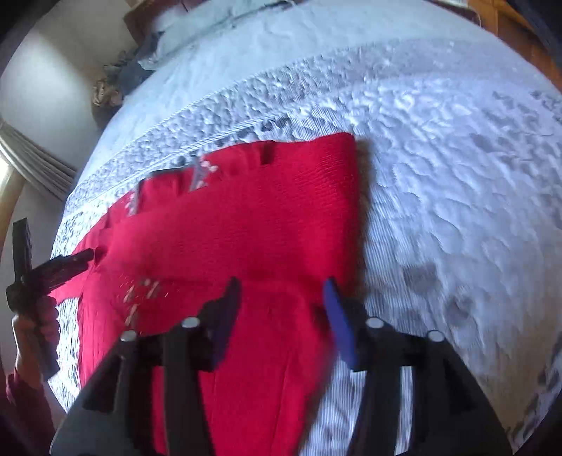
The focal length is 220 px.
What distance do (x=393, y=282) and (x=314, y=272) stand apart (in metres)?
0.055

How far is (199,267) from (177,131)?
12.04 inches

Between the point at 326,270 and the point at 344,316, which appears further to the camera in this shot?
the point at 326,270

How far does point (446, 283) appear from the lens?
107 mm

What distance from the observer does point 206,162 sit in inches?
10.19

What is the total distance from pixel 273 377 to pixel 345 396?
52 millimetres

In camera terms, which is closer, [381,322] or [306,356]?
[381,322]

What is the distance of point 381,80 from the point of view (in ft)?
0.665

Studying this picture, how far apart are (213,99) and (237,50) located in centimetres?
27.9

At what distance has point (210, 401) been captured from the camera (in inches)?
5.13

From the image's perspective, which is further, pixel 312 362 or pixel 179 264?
pixel 179 264

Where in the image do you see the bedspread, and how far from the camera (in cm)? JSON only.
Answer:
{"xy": [456, 175], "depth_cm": 12.7}

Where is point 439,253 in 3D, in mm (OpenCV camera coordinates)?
(106, 16, 116)

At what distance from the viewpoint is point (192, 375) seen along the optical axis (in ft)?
0.166

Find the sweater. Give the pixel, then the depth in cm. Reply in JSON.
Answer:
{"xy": [253, 223], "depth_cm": 18.8}

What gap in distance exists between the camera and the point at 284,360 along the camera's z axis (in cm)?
13.0

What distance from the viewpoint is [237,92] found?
323mm

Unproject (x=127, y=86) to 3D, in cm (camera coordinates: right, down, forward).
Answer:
(-88.9, -83.2, 78.5)

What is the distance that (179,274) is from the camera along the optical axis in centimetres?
19.9
